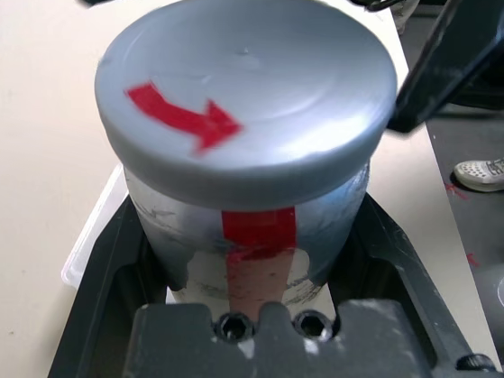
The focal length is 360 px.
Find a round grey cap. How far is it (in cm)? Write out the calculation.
Pixel: (244, 102)
Opposite edges: (96, 94), (392, 108)
Apparent size = sqrt((392 - 96)^2 + (108 - 94)^2) = 296 px
True size: about 5.7 cm
Depth = focal length * true size / apparent size = 360 * 5.7 / 296 = 6.9 cm
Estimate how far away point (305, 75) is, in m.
0.071
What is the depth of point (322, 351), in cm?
6.2
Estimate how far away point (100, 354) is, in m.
0.072
